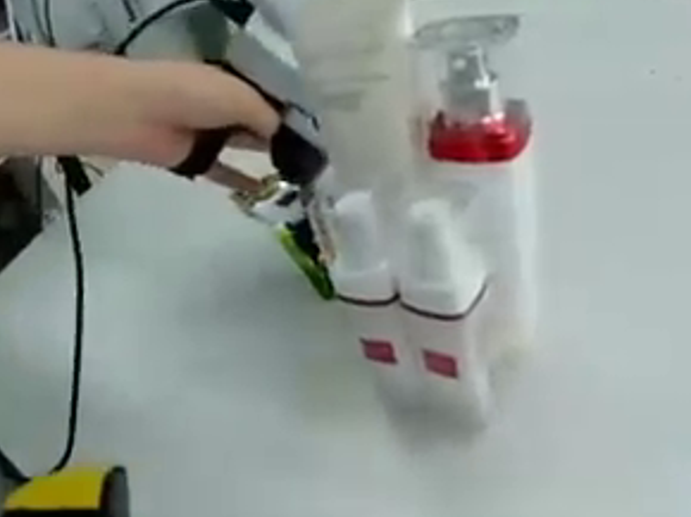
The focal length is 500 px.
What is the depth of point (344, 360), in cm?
27.5
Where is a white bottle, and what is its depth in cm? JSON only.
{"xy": [444, 277], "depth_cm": 17.3}
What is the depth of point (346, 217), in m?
0.18
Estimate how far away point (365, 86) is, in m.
0.20
